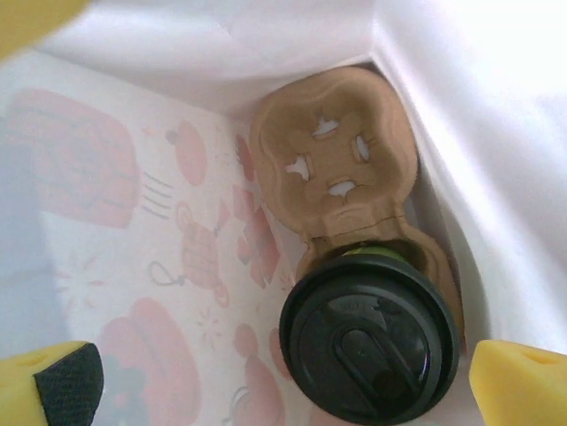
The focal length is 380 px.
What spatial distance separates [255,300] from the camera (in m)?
0.214

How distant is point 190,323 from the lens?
155 millimetres

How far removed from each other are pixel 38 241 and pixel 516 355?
0.395ft

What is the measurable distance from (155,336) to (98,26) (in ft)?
0.342

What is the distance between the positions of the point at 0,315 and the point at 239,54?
0.137m

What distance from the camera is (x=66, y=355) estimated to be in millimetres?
79

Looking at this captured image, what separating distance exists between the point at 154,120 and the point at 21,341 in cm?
11.6

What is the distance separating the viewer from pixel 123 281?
0.422ft

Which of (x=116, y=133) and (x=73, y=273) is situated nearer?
(x=73, y=273)

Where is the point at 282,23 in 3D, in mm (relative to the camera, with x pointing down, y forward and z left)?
(-77, 155, 1)

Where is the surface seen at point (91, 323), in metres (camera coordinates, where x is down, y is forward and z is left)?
(0.033, 0.111, 0.057)

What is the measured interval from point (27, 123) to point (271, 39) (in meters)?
0.103

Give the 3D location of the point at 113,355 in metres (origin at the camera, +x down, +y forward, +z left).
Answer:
(0.044, 0.115, 0.052)

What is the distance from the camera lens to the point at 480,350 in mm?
89

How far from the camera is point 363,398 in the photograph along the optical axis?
17.9 centimetres

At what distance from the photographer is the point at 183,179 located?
0.186 metres

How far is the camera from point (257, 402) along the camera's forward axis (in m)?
0.181

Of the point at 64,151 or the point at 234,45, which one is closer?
the point at 64,151

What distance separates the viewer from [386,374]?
7.00 inches

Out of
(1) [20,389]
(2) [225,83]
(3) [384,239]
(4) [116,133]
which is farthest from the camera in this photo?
(3) [384,239]

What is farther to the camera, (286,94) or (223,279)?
(286,94)

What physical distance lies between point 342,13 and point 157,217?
0.391ft

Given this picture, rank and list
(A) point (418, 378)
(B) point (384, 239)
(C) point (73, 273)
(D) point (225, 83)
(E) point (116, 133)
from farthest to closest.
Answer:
(B) point (384, 239) → (D) point (225, 83) → (A) point (418, 378) → (E) point (116, 133) → (C) point (73, 273)
